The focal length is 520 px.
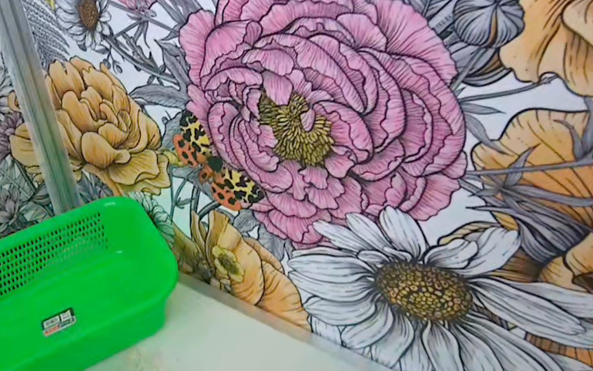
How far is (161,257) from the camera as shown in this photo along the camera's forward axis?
0.766 m

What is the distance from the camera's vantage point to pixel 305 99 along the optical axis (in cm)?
61.2

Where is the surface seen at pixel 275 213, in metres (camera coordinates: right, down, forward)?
(-0.035, 0.035, 0.731)

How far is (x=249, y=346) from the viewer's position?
2.525 ft

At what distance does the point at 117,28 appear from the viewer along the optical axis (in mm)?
676

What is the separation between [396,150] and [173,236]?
0.433m

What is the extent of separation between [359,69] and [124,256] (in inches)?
21.38

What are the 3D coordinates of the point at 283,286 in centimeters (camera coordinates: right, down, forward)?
(-2.8, 13.7, 79.9)

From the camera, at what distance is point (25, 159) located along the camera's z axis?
851 millimetres

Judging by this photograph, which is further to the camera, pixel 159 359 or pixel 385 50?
pixel 159 359

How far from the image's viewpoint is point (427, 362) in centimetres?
73.8

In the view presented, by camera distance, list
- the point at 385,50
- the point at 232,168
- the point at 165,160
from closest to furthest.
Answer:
the point at 385,50 → the point at 232,168 → the point at 165,160

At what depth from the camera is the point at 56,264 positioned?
85.7cm

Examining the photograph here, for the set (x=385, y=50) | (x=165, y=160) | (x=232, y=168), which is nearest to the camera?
(x=385, y=50)

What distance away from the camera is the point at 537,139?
0.527 meters

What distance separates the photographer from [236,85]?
0.643 m

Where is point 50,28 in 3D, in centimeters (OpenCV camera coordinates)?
(-38.8, -23.0, 74.1)

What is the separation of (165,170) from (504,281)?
451mm

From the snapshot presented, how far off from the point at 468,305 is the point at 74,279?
59.0 cm

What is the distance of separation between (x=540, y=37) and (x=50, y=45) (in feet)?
2.153

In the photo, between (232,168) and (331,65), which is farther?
(232,168)

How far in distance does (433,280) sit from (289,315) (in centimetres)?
24.1
